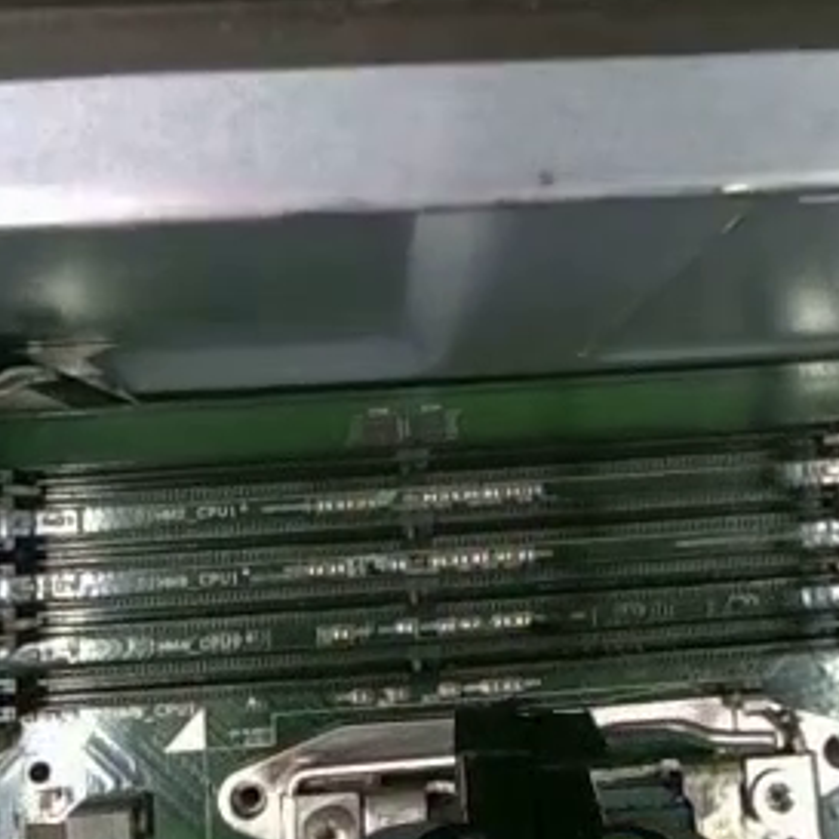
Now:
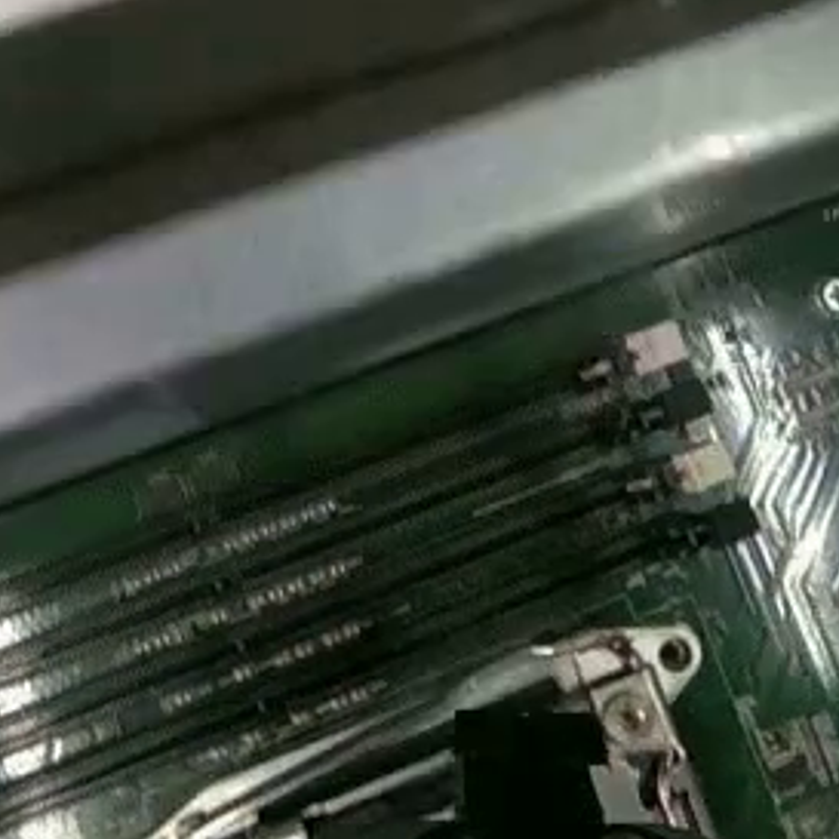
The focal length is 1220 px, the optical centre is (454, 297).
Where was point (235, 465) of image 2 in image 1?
[454, 422]
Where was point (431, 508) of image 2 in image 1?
[636, 524]
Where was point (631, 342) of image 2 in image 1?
out of view
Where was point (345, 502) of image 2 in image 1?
[552, 491]
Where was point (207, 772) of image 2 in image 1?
[342, 713]
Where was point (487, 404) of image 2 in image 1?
[720, 437]
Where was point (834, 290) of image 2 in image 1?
out of view
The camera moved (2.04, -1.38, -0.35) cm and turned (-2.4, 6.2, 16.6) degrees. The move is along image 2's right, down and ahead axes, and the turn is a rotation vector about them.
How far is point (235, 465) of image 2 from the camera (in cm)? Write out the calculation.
Match in image 1: (454, 422)
Lens distortion: small
Without the rotation = (454, 422) rotated by (2.4, -6.2, -16.6) degrees = (352, 385)
Shift in x = 352 - 235 = 117 px
Pixels from centre = 352 - 454 = -102 px
Depth = (focal length * move right - pixels from centre * move ahead) / shift = (1220 * 2.04 - (-102) * (-0.35)) / 117 = (2488.8 - 35.7) / 117 = 2453.1 / 117 = 21.0 cm
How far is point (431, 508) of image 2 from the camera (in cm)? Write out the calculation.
Match in image 1: (636, 524)
Lens distortion: small
Without the rotation = (636, 524) rotated by (2.4, -6.2, -16.6) degrees = (552, 428)
Shift in x = 552 - 431 = 121 px
Pixels from centre = 552 - 454 = 98 px
Depth = (focal length * move right - pixels from centre * move ahead) / shift = (1220 * 2.04 - 98 * (-0.35)) / 121 = (2488.8 - (-34.3)) / 121 = 2523.1 / 121 = 20.9 cm
